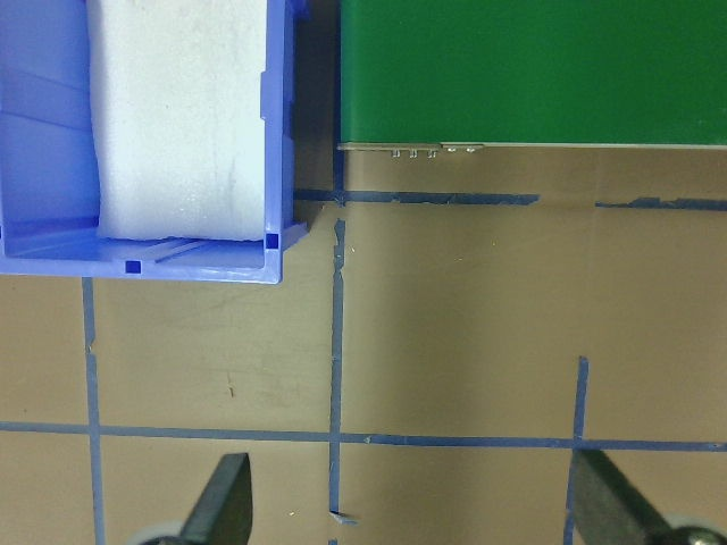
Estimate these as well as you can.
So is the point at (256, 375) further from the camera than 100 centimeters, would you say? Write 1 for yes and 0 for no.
0
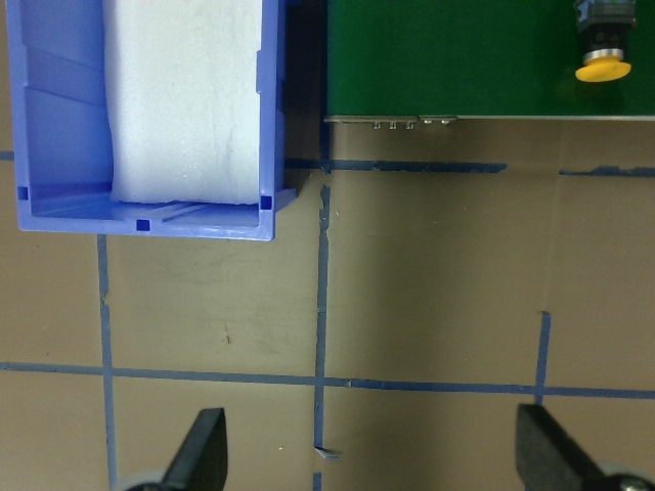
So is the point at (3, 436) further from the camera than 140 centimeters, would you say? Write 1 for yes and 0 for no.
0
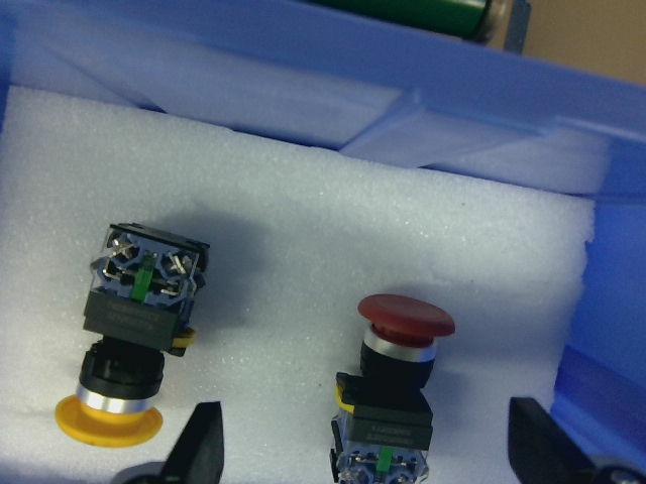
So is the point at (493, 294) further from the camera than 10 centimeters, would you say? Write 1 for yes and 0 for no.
1
